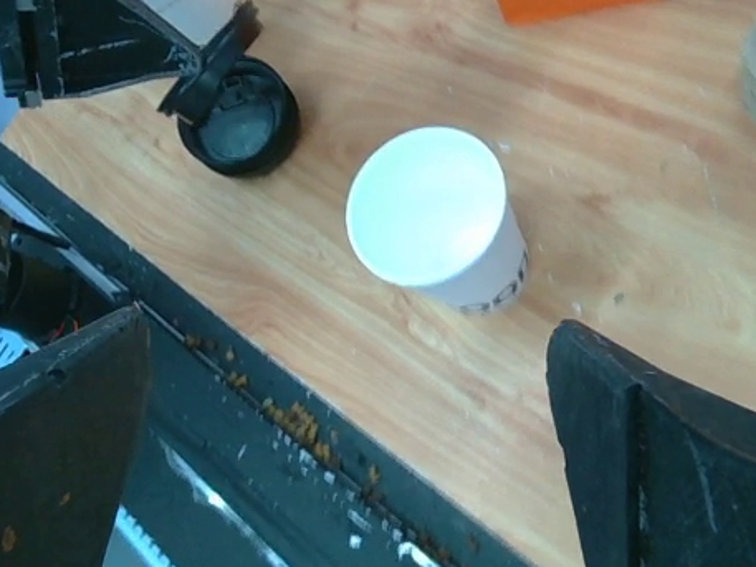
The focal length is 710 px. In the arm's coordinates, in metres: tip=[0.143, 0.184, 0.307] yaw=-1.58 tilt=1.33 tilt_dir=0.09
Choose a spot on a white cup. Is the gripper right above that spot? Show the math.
White cup: at (432, 227)
Spot straight below the gripper: (578, 475)
Error right in the image ~ -0.043 m
Error up in the image ~ 0.115 m
Image right, in the arm's axes = (cos(yaw), sin(yaw)) = (cos(-1.58), sin(-1.58)) = (-0.009, -1.000)
Image up, in the arm's axes = (-sin(yaw), cos(yaw)) = (1.000, -0.009)
Move = error right * image right + error up * image up = -0.043 * (-0.009, -1.000) + 0.115 * (1.000, -0.009) = (0.115, 0.042) m
Target = tip + move = (0.143, 0.184) + (0.115, 0.042) = (0.258, 0.226) m
Length of the move = sqrt(0.115**2 + 0.042**2) = 0.122 m
Lined up (within 0.02 m)? 0.122 >= 0.02, so no
